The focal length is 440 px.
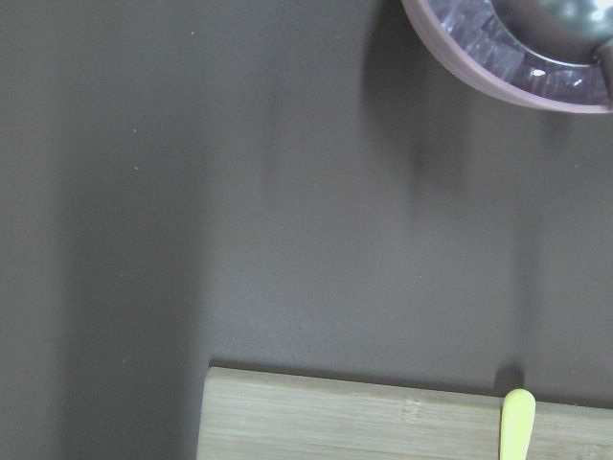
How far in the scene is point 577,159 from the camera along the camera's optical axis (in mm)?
312

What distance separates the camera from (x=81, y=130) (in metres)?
0.30

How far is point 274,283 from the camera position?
0.31 metres

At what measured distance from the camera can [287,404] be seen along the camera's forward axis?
1.011ft

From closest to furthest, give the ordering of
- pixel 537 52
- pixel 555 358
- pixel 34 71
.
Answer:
1. pixel 537 52
2. pixel 34 71
3. pixel 555 358

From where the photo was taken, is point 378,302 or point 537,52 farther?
point 378,302

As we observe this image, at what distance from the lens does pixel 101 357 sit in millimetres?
313

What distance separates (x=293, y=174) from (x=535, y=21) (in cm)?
16.4

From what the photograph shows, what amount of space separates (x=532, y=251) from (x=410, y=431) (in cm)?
15.5

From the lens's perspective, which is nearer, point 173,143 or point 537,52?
point 537,52

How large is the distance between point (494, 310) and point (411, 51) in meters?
0.19

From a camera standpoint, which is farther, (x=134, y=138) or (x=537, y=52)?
(x=134, y=138)

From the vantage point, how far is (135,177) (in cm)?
30.2

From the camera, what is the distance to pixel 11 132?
0.30 m

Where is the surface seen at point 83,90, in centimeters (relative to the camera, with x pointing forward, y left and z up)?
(29.6, 15.0, 9.2)

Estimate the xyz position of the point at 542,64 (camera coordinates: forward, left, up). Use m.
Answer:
(0.229, -0.122, 0.085)

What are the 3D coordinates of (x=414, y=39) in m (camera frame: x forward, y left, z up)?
(0.300, -0.072, 0.128)

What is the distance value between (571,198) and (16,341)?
40.5cm

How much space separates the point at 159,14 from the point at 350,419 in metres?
0.30

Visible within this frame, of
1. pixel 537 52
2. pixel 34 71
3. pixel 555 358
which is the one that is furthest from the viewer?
pixel 555 358

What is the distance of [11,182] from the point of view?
300 millimetres

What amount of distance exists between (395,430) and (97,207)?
0.26m

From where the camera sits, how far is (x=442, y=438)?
31.3cm
